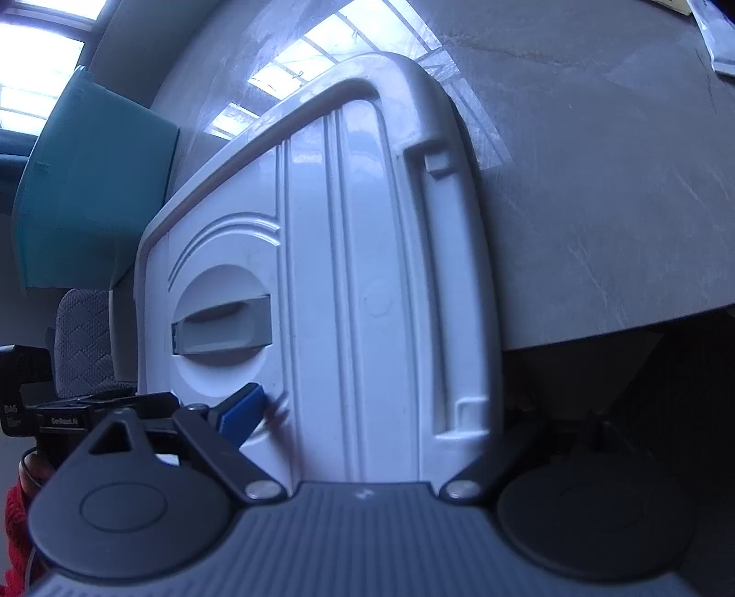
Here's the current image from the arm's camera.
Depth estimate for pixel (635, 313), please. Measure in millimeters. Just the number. 85
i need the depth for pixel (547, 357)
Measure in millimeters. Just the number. 104
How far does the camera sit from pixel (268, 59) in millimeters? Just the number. 243
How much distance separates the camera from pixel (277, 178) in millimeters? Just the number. 150
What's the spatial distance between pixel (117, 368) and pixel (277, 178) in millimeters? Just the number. 485
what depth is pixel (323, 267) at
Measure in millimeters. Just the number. 130
